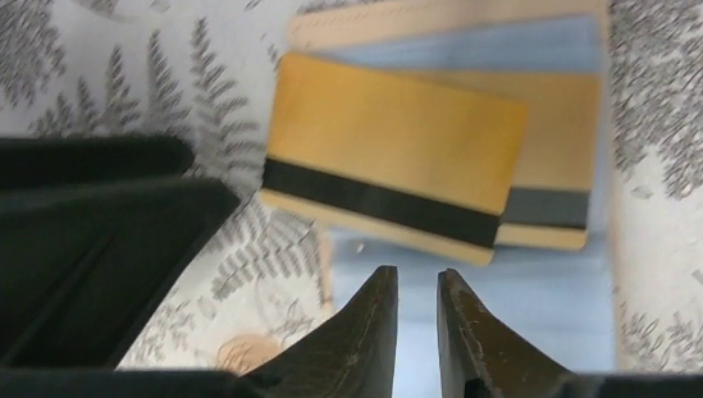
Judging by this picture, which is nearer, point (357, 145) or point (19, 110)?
point (357, 145)

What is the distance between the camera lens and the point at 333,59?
19.4 centimetres

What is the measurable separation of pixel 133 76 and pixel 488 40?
0.133 m

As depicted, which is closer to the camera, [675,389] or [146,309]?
[675,389]

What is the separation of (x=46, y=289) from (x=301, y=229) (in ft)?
0.275

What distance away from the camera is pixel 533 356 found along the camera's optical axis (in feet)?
0.272

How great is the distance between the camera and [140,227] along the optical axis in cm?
16.5

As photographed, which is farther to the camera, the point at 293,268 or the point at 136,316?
the point at 293,268

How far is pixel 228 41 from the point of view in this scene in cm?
20.6

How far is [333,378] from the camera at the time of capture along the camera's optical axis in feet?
0.249

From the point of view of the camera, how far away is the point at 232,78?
0.208 metres

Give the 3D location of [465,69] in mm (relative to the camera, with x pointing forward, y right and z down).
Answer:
(179, 38, -42)

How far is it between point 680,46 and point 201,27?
0.532ft

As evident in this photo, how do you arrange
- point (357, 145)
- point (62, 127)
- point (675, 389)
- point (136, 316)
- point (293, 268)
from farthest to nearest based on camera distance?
point (62, 127) → point (293, 268) → point (357, 145) → point (136, 316) → point (675, 389)

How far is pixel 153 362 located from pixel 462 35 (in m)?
0.183

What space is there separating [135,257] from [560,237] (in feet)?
0.423

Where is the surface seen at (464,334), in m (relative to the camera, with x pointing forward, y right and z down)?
(0.093, 0.020, 0.023)

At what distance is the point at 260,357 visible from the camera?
0.225m

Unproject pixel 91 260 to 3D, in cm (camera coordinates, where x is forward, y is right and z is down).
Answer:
(15.9, -7.0, 1.7)

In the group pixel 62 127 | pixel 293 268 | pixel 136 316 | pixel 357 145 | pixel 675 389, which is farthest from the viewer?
pixel 62 127

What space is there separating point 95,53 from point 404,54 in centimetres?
12.1

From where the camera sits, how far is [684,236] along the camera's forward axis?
167 millimetres

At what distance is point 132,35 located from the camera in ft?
0.715
